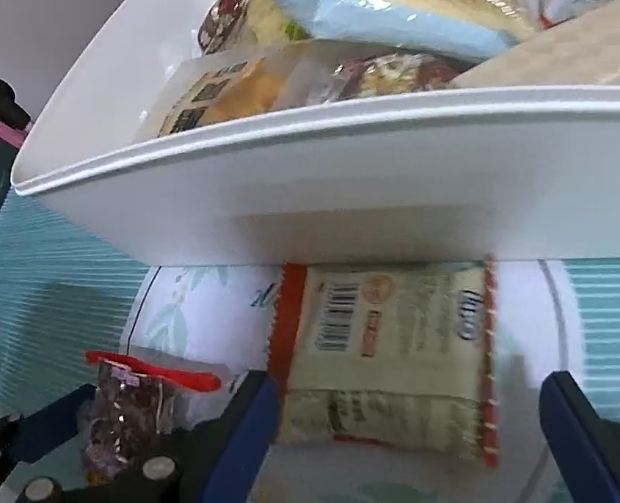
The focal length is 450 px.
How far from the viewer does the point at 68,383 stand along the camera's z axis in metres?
0.217

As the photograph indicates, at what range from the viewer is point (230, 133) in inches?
4.15

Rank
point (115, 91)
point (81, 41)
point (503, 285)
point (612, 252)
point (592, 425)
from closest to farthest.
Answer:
1. point (592, 425)
2. point (612, 252)
3. point (503, 285)
4. point (115, 91)
5. point (81, 41)

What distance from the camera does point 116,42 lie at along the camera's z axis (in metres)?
0.209

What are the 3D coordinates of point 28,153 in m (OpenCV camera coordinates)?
(-0.129, -0.042, 0.169)

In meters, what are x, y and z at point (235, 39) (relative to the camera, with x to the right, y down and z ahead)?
(-0.049, -0.122, 0.240)

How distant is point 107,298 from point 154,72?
12.8cm

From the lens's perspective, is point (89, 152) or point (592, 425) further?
point (89, 152)

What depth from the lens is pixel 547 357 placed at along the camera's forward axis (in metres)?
0.128

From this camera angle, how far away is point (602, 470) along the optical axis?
6.4 cm

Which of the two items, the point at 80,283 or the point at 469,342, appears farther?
the point at 80,283

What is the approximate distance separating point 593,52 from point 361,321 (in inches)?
4.93

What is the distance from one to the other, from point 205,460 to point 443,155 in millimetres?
84

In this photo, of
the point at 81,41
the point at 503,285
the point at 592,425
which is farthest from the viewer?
the point at 81,41

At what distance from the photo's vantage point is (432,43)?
0.163m

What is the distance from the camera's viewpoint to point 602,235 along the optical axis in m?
0.116

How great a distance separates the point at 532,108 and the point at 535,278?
8.5cm

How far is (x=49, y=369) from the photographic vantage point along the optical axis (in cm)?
23.0

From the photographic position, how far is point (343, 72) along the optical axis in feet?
0.626

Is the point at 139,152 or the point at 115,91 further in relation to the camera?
the point at 115,91

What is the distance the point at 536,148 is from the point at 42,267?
0.311 metres

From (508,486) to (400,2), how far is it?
0.583ft

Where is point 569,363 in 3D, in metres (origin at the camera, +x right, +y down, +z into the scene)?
(0.082, 0.037, 0.124)
